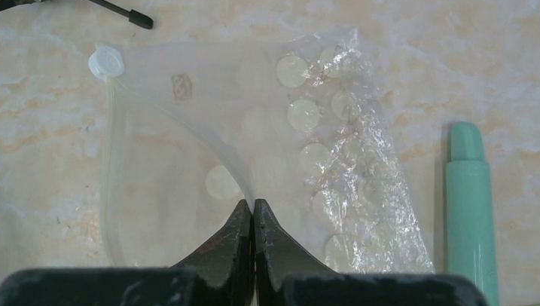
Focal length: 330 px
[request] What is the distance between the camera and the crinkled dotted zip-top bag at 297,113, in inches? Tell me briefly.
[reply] Looks like 11.9 in.
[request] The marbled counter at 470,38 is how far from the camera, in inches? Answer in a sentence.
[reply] It's roughly 12.4 in from the lens.
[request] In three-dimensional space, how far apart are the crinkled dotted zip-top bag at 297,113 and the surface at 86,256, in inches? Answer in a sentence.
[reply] That's roughly 9.1 in.
